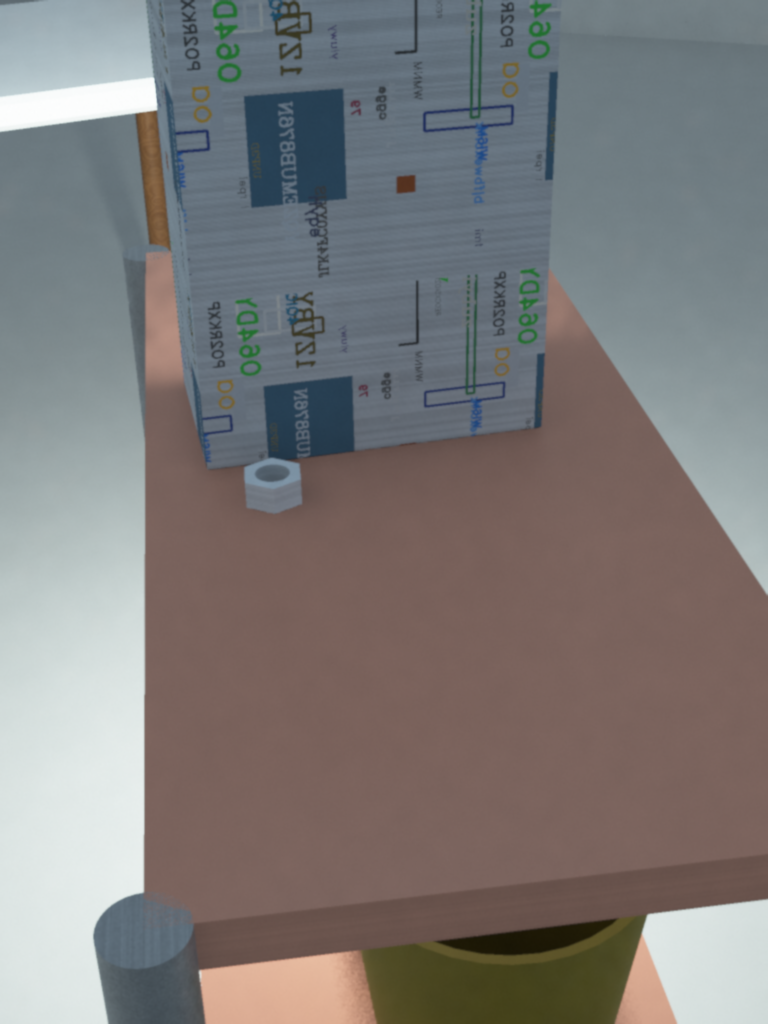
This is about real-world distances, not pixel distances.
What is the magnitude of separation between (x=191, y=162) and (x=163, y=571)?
0.361 feet

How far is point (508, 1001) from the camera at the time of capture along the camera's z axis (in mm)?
371

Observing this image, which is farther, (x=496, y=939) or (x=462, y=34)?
(x=496, y=939)

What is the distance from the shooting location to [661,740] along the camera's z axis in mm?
316

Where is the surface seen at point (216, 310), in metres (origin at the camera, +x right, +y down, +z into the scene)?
(-0.048, -0.057, 0.399)

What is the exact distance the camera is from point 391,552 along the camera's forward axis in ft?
1.26

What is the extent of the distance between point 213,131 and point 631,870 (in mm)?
218

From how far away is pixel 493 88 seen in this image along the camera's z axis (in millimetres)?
385

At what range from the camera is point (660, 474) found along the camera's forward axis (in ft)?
1.37

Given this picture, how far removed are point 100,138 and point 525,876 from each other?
2.67 metres

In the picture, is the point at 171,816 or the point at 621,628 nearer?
the point at 171,816

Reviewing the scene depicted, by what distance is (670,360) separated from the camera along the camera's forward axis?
1.84 metres

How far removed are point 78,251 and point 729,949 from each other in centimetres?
159.7

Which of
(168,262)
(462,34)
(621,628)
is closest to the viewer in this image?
(621,628)

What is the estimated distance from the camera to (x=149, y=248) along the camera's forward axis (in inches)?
23.15

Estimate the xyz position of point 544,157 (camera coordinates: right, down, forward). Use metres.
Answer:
(0.046, -0.101, 0.398)

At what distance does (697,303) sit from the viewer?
200.3cm

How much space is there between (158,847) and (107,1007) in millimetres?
32

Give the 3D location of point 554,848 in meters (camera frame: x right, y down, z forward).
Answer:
(0.035, 0.069, 0.288)

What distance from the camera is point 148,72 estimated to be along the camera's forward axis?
1337mm

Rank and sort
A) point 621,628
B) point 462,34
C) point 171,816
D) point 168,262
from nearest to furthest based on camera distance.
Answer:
1. point 171,816
2. point 621,628
3. point 462,34
4. point 168,262

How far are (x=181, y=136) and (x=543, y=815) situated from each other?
20.0 cm
